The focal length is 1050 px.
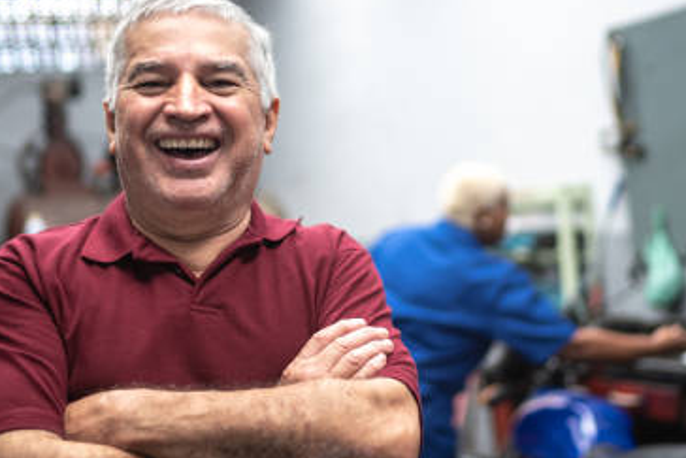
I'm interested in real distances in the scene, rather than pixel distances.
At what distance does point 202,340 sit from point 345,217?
6304 millimetres

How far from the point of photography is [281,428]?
1.30m

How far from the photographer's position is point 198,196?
1.45 m

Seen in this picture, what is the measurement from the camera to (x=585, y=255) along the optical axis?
17.1 feet

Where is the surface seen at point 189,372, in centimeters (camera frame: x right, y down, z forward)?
(-20, 19, 139)

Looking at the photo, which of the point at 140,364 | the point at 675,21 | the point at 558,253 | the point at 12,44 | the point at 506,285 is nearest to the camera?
the point at 140,364

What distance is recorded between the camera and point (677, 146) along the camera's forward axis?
4.54m

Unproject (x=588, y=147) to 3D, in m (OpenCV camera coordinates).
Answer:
(1.20, -0.40, 5.12)

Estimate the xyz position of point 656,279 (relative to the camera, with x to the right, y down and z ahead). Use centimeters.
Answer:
(136, 22, 455)

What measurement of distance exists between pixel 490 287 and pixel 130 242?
1.78 meters

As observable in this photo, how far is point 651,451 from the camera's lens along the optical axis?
3.20 meters

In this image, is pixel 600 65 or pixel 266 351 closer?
pixel 266 351

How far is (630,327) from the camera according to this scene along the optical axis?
425cm

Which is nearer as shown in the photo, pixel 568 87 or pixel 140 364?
pixel 140 364

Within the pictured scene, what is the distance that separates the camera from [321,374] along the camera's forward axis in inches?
54.2

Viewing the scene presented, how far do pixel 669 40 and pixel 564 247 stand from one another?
1187mm

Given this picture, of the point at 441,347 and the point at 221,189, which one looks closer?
the point at 221,189

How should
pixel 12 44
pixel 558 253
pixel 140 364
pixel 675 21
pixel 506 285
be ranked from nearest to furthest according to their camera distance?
pixel 140 364 < pixel 506 285 < pixel 675 21 < pixel 558 253 < pixel 12 44

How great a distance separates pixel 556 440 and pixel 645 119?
179 centimetres

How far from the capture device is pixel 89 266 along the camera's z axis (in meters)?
1.44

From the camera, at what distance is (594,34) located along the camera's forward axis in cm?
499

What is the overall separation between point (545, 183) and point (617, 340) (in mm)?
2361

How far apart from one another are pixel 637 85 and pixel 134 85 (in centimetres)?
370
